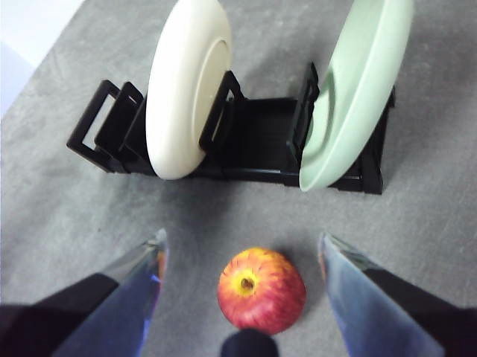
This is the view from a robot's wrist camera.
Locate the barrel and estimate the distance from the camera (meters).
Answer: I'd need a view that shows the barrel, and this one doesn't.
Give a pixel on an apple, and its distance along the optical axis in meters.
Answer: (x=261, y=288), 0.273 meters
